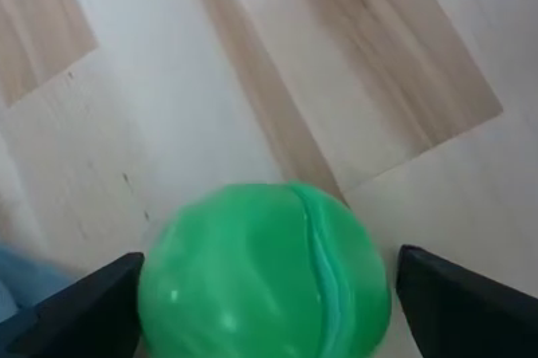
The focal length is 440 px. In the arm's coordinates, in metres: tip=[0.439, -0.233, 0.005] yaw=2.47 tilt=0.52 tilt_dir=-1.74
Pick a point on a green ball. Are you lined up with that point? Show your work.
Green ball: pixel (264, 296)
Where the gripper would land: (268, 269)
Error right in the picture: about 0.006 m
Error up in the picture: about -0.003 m
Picture right, in the arm's axes = (cos(yaw), sin(yaw)) = (cos(2.47), sin(2.47)) = (-0.783, 0.622)
Picture up, in the arm's axes = (-sin(yaw), cos(yaw)) = (-0.622, -0.783)
Move = error right * picture right + error up * picture up = 0.006 * (-0.783, 0.622) + (-0.003) * (-0.622, -0.783) = (-0.003, 0.006) m
Goal = tip + move = (0.439, -0.233) + (-0.003, 0.006) = (0.436, -0.227) m
Distance to move = sqrt((-0.003)^2 + 0.006^2) = 0.007 m
Lined up (within 0.02 m)? 0.007 < 0.02, so yes
